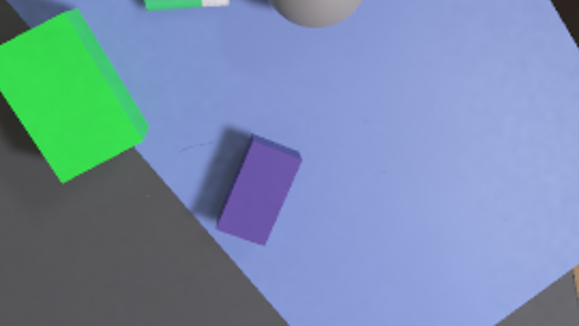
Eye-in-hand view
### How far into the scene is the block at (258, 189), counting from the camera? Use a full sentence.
The block at (258, 189) is at a depth of 404 millimetres.

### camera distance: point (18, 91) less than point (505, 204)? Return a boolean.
True

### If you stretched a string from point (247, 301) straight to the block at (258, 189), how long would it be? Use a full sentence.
The distance separating point (247, 301) and the block at (258, 189) is roughly 81 millimetres.

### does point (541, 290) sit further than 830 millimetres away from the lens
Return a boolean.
False

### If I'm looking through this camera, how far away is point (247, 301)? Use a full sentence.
Looking through the camera, point (247, 301) is about 443 millimetres away.

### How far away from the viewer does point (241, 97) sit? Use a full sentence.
The depth of point (241, 97) is 408 millimetres.

